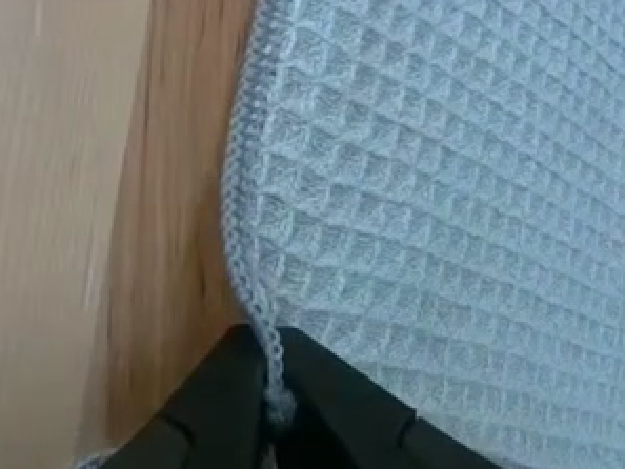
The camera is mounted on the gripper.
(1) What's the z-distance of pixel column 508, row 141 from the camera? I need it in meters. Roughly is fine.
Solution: About 0.16 meters.
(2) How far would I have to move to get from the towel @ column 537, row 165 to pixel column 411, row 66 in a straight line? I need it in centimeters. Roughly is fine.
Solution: Roughly 5 centimeters in a straight line.
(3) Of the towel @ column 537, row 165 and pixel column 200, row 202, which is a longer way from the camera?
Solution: It would be the towel @ column 537, row 165.
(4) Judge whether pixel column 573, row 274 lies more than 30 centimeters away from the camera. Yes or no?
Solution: no
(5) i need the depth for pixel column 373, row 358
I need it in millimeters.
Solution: Close to 123 millimeters.
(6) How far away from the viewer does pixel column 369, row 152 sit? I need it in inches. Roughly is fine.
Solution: Roughly 5 inches.
